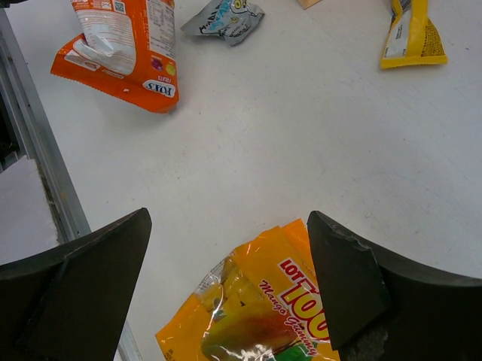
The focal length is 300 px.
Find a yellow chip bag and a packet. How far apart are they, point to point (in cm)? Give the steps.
Yellow chip bag: at (414, 43), depth: about 31.3 cm
Packet: at (121, 56), depth: about 30.0 cm
Gap across the image: about 31.0 cm
Depth gap = 31.3 - 30.0 = 1.3 cm
Straight-line distance = sqrt(gap across the image^2 + depth gap^2) = sqrt(31.0^2 + 1.3^2) = 31.0 cm
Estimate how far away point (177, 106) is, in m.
0.395
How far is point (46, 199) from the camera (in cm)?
40.5
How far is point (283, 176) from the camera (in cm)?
33.2
